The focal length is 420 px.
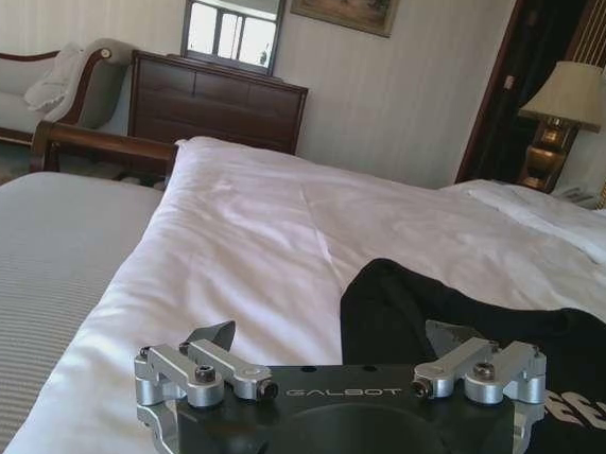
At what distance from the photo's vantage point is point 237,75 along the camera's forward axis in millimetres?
2837

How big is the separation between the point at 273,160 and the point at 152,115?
71.87 inches

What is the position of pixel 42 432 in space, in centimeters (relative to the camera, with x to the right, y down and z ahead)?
(-18.3, 14.4, 29.1)

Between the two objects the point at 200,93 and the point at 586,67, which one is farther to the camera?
the point at 200,93

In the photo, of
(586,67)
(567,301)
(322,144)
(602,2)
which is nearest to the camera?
(567,301)

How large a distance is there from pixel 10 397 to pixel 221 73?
2614mm

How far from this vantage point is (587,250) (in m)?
1.130

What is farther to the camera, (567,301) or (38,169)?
(38,169)

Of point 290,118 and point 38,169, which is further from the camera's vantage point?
point 290,118

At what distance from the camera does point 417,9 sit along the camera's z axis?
3303 millimetres

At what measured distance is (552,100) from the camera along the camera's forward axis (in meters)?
2.275

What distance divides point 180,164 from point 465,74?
3.079 metres

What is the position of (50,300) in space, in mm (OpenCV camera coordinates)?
(-439, 128, 726)

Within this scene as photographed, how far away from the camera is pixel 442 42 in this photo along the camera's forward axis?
3411mm

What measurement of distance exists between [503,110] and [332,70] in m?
1.468

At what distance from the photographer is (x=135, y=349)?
385mm

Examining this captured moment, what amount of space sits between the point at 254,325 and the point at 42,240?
2.273 feet

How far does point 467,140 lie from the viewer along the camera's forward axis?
12.157ft

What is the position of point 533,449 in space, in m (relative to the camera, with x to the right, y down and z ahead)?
(0.206, 0.199, 0.365)

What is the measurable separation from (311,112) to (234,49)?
0.770 m

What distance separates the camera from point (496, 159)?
140.97 inches

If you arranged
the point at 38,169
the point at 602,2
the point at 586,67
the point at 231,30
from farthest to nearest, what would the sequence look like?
the point at 231,30 > the point at 602,2 > the point at 586,67 > the point at 38,169

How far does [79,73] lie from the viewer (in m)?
2.472
